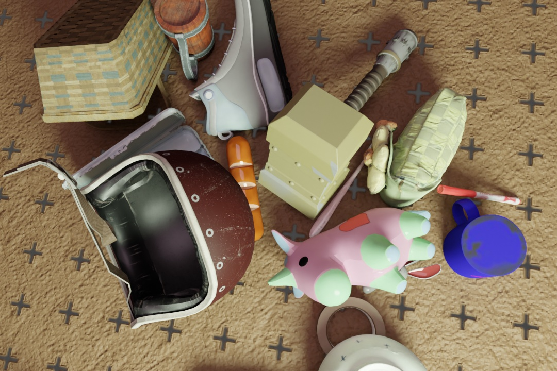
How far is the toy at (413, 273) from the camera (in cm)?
67.9
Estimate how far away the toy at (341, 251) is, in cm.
65.9
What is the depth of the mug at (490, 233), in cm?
65.1
